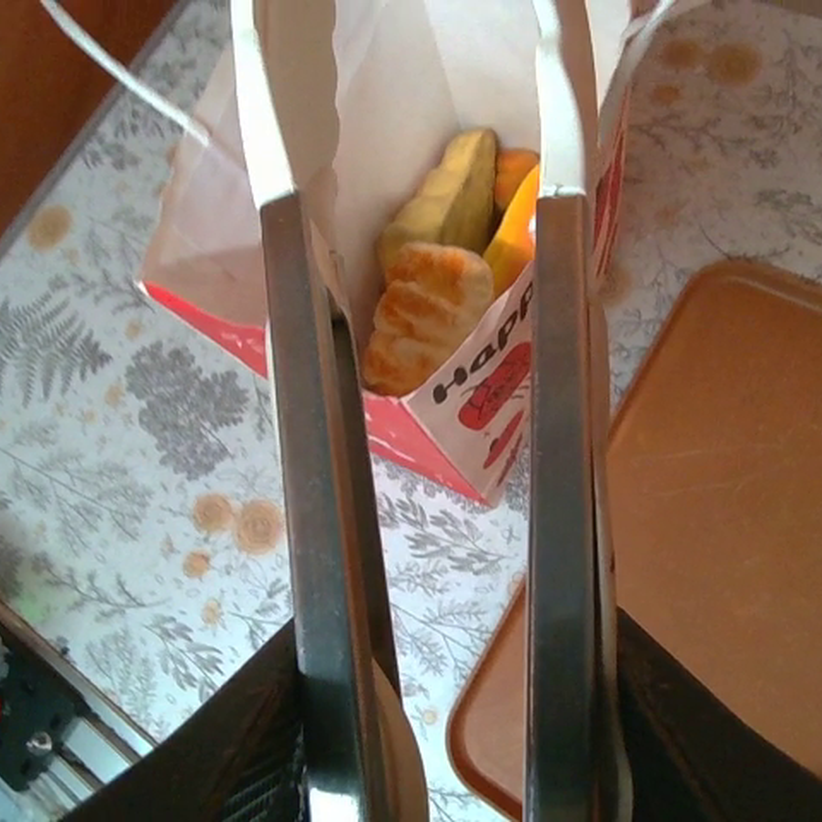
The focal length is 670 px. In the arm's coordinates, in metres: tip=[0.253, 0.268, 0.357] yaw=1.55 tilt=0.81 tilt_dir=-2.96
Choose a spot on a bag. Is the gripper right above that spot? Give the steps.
Bag: pixel (423, 69)
Spot straight below the gripper: (572, 639)
Gap right in the image: about -0.048 m
Gap up in the image: about 0.290 m
Image right, in the arm's axes = (cos(yaw), sin(yaw)) = (cos(1.55), sin(1.55)) = (0.021, 1.000)
Image up, in the arm's axes = (-sin(yaw), cos(yaw)) = (-1.000, 0.021)
Move = gap right * image right + gap up * image up = -0.048 * (0.021, 1.000) + 0.290 * (-1.000, 0.021) = (-0.291, -0.042) m
Goal = tip + move = (0.253, 0.268) + (-0.291, -0.042) = (-0.038, 0.226) m
Length of the move = sqrt((-0.291)^2 + (-0.042)^2) = 0.294 m
Lined up (within 0.02 m)? 0.294 >= 0.02, so no
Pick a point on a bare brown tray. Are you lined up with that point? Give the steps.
Bare brown tray: pixel (800, 446)
Spot straight below the gripper: (572, 639)
Gap right in the image: about 0.149 m
Gap up in the image: about 0.112 m
Image right, in the arm's axes = (cos(yaw), sin(yaw)) = (cos(1.55), sin(1.55)) = (0.021, 1.000)
Image up, in the arm's axes = (-sin(yaw), cos(yaw)) = (-1.000, 0.021)
Move = gap right * image right + gap up * image up = 0.149 * (0.021, 1.000) + 0.112 * (-1.000, 0.021) = (-0.109, 0.151) m
Goal = tip + move = (0.253, 0.268) + (-0.109, 0.151) = (0.144, 0.419) m
Length of the move = sqrt((-0.109)^2 + 0.151^2) = 0.186 m
Lined up (within 0.02 m)? 0.186 >= 0.02, so no
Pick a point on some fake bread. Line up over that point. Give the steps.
Fake bread: pixel (437, 295)
Spot straight below the gripper: (572, 639)
Gap right in the image: about -0.047 m
Gap up in the image: about 0.166 m
Image right, in the arm's axes = (cos(yaw), sin(yaw)) = (cos(1.55), sin(1.55)) = (0.021, 1.000)
Image up, in the arm's axes = (-sin(yaw), cos(yaw)) = (-1.000, 0.021)
Move = gap right * image right + gap up * image up = -0.047 * (0.021, 1.000) + 0.166 * (-1.000, 0.021) = (-0.167, -0.044) m
Goal = tip + move = (0.253, 0.268) + (-0.167, -0.044) = (0.086, 0.224) m
Length of the move = sqrt((-0.167)^2 + (-0.044)^2) = 0.173 m
Lined up before the move (within 0.02 m)? 0.173 >= 0.02, so no
